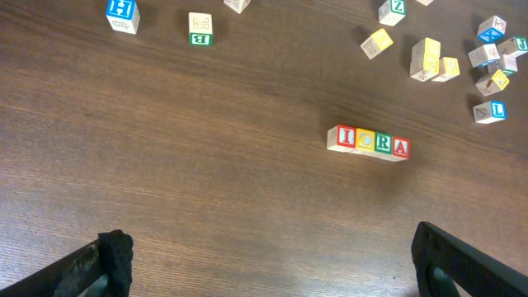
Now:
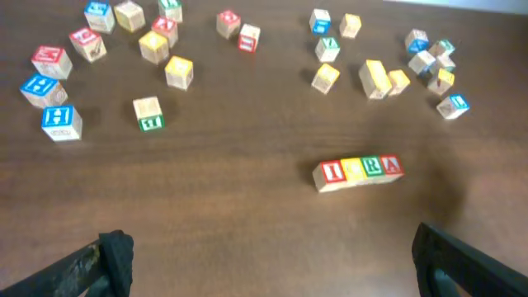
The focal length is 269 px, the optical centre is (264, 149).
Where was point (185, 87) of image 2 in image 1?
[239, 11]
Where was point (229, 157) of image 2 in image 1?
[260, 93]
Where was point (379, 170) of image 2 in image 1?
[387, 148]
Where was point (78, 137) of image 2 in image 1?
[134, 32]
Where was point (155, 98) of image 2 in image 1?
[209, 16]
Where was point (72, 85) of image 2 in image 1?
out of view
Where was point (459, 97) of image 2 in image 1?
[500, 105]
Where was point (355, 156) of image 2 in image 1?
[371, 129]
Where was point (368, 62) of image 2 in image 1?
[427, 40]
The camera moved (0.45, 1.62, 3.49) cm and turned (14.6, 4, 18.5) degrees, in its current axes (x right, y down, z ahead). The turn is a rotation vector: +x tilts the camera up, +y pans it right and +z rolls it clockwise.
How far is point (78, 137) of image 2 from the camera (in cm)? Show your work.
Same point in image 1: (134, 32)
Lens distortion: small
Without the rotation = (134, 32) rotated by (-14.6, -4, -18.5) degrees = (99, 151)
Parallax in x = 99 - 78 = 21 px
Pixels from centre = 99 - 264 = -165 px
Depth = (focal length * move right - pixels from centre * move ahead) / parallax = (269 * 0.45 - (-165) * 3.49) / 21 = (121.05 - (-575.85)) / 21 = 696.9 / 21 = 33.2 cm
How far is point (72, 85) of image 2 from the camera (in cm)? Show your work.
Same point in image 1: out of view, so can't triangulate
Depth by eye ≈ 36.9 cm
